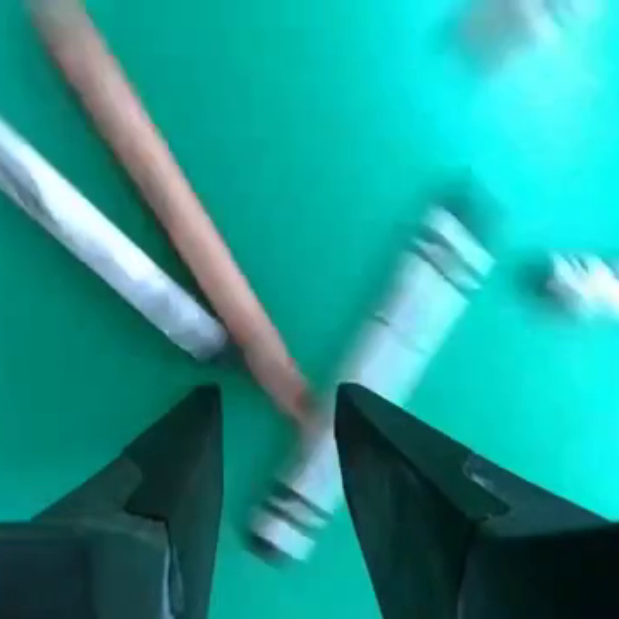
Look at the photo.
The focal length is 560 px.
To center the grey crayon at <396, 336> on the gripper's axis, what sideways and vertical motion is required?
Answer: 2.5 centimetres right and 1.2 centimetres up
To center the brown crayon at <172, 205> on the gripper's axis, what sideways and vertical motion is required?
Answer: 2.0 centimetres left and 3.9 centimetres up
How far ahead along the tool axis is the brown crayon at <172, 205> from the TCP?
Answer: 0.5 centimetres
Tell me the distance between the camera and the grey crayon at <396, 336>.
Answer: 11.6 centimetres
